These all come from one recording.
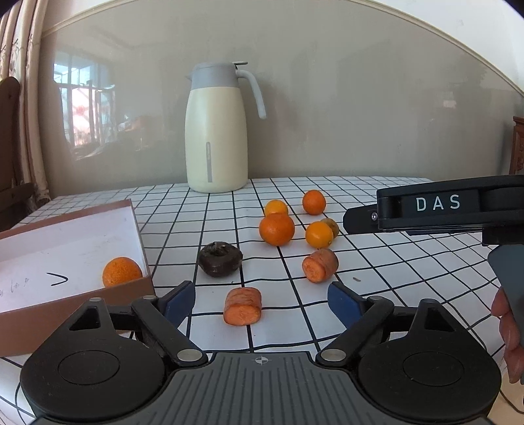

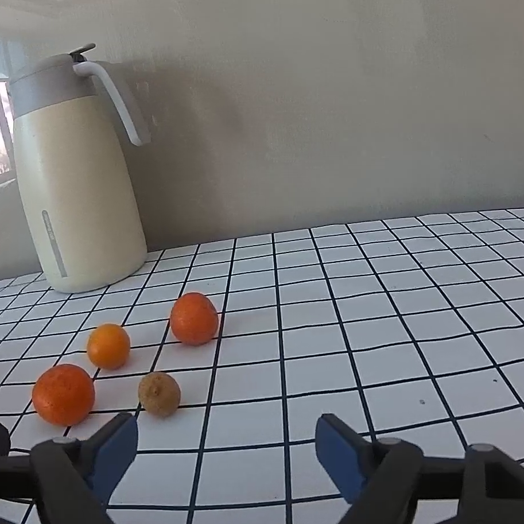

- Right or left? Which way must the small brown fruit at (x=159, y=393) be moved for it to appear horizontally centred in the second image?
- Right.
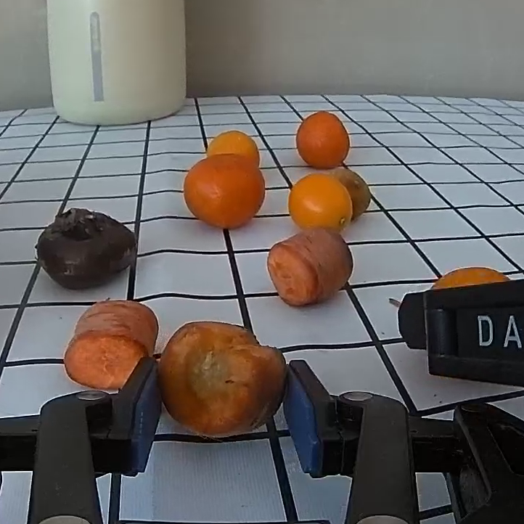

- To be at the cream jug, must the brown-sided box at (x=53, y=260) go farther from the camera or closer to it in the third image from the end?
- Farther.
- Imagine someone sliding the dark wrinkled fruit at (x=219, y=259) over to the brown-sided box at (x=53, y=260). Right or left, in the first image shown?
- Left.
